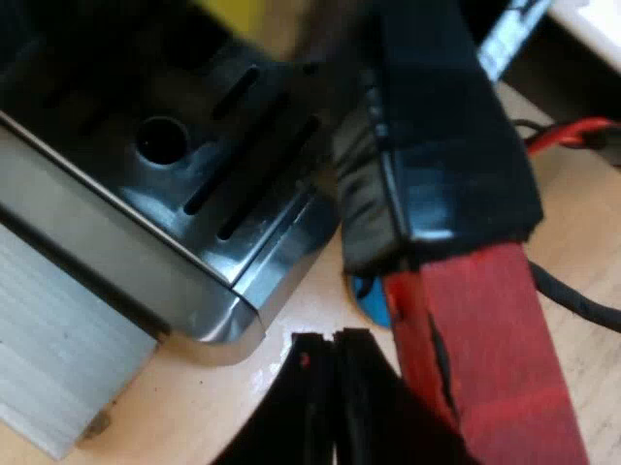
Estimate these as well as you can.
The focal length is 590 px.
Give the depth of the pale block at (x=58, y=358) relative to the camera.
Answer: 20.3 centimetres
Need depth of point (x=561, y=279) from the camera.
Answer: 32.4 centimetres
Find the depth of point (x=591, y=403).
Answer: 31.2 centimetres
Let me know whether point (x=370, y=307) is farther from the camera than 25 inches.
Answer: No
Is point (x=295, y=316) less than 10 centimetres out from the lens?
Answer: No
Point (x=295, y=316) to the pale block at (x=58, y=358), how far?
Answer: 11.0 centimetres
